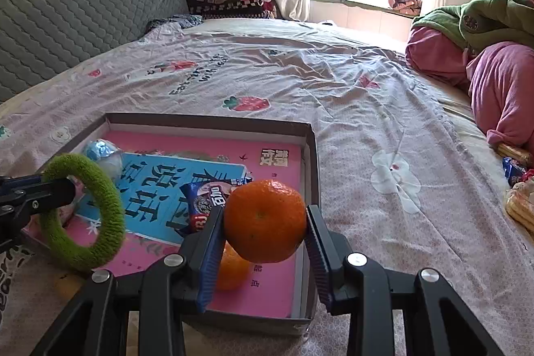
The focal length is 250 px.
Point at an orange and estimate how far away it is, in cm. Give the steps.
Location: (265, 218)
Endpoints: (223, 224), (306, 218)
Span in the image = sqrt((306 - 223)**2 + (224 - 218)**2) = 83 px
Actual span ~ 3.5 cm
Distance from the camera = focal length * actual span / span in the image = 250 * 3.5 / 83 = 10.5 cm
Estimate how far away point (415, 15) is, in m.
2.163
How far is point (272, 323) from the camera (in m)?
0.108
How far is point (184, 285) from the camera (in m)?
0.067
